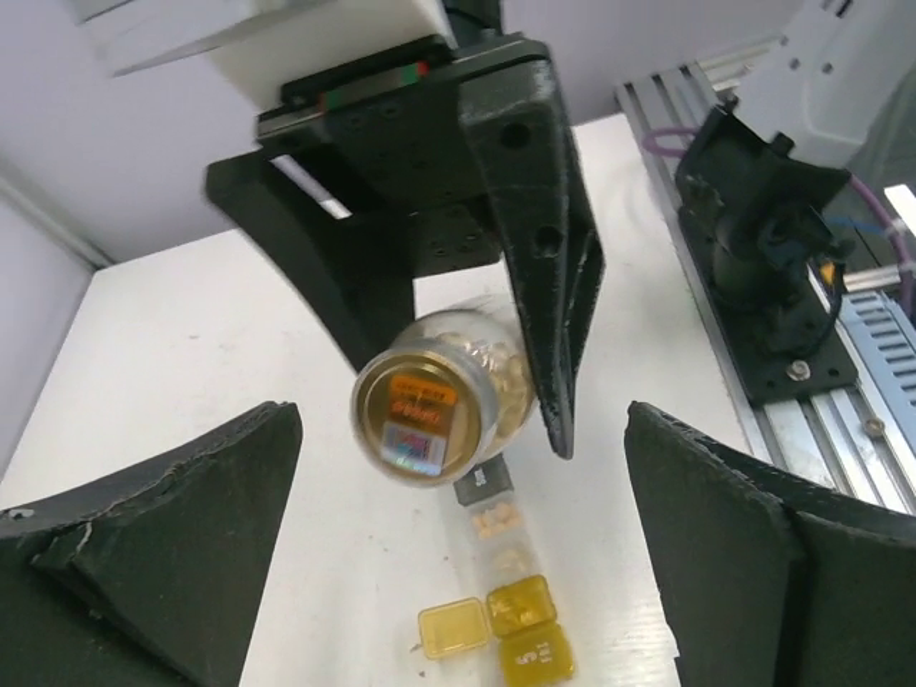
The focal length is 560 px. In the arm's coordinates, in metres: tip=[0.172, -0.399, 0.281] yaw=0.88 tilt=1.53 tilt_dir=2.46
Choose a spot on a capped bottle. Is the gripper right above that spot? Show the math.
Capped bottle: at (430, 408)
Where the gripper would land: (458, 417)
Offset right in the image ≈ -0.007 m
Offset up in the image ≈ 0.002 m
Image right, in the arm's axes = (cos(yaw), sin(yaw)) = (cos(0.88), sin(0.88)) = (0.637, 0.771)
Image up, in the arm's axes = (-sin(yaw), cos(yaw)) = (-0.771, 0.637)
Move = offset right × image right + offset up × image up = -0.007 × (0.637, 0.771) + 0.002 × (-0.771, 0.637) = (-0.006, -0.004) m
Goal = tip + move = (0.172, -0.399) + (-0.006, -0.004) = (0.166, -0.403) m
Distance to move = √((-0.006)² + (-0.004)²) = 0.007 m
Lined up (within 0.02 m)? 0.007 < 0.02, so yes
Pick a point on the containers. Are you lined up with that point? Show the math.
Containers: at (504, 588)
Where the gripper would land: (458, 417)
Offset right in the image ≈ -0.048 m (as if seen from straight overhead; perspective puts the point's pixel right of the landing spot)
Offset up in the image ≈ 0.015 m (as if seen from straight overhead; perspective puts the point's pixel below the landing spot)
Image right, in the arm's axes = (cos(yaw), sin(yaw)) = (cos(0.88), sin(0.88)) = (0.637, 0.771)
Image up, in the arm's axes = (-sin(yaw), cos(yaw)) = (-0.771, 0.637)
Move = offset right × image right + offset up × image up = -0.048 × (0.637, 0.771) + 0.015 × (-0.771, 0.637) = (-0.042, -0.027) m
Goal = tip + move = (0.172, -0.399) + (-0.042, -0.027) = (0.130, -0.426) m
Distance to move = √((-0.042)² + (-0.027)²) = 0.050 m
Lined up (within 0.02 m)? 0.050 ≥ 0.02, so no
